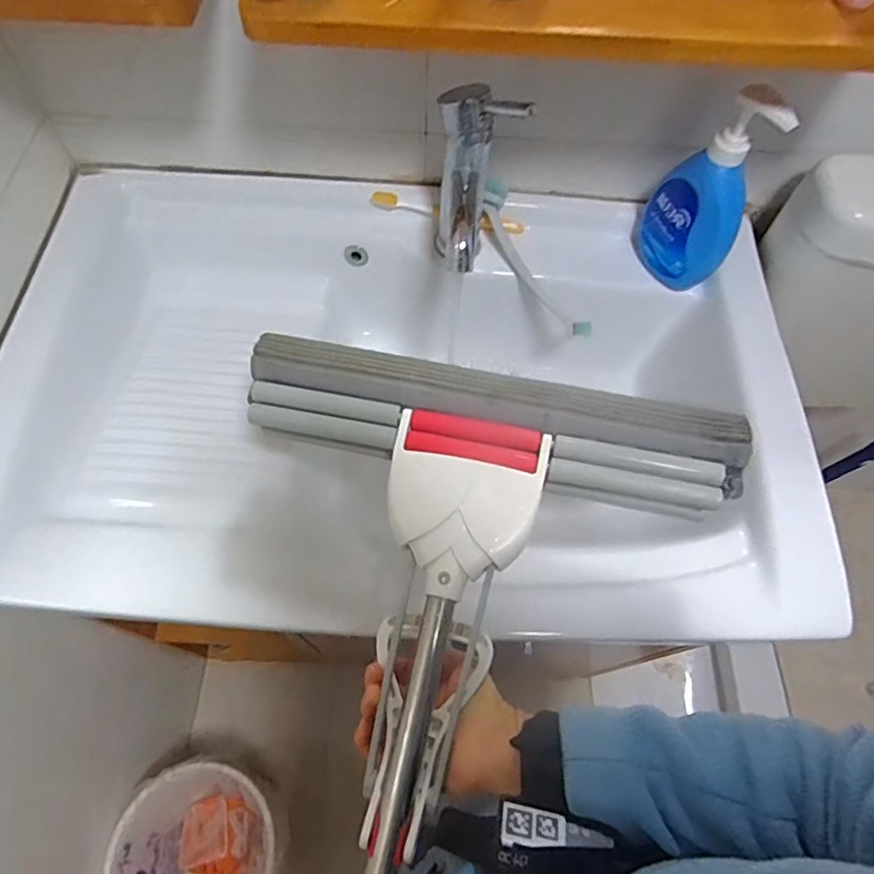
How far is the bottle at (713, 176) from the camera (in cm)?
61.0
